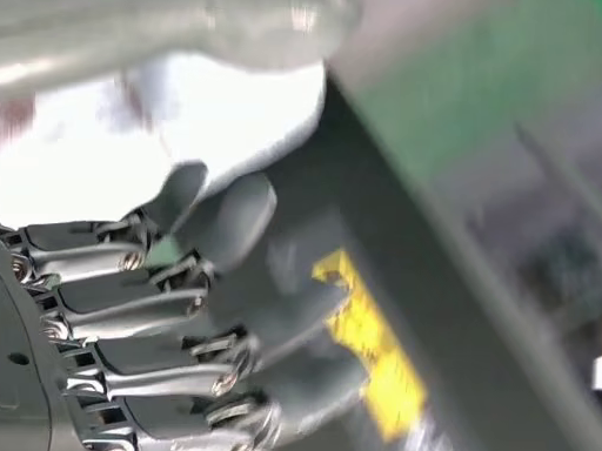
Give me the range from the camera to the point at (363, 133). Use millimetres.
roughly 344 millimetres
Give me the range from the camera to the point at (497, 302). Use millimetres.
roughly 295 millimetres
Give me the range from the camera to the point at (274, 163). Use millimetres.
roughly 347 millimetres
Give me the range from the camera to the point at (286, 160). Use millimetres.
roughly 347 millimetres
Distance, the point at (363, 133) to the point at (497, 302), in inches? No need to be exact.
roughly 5 inches
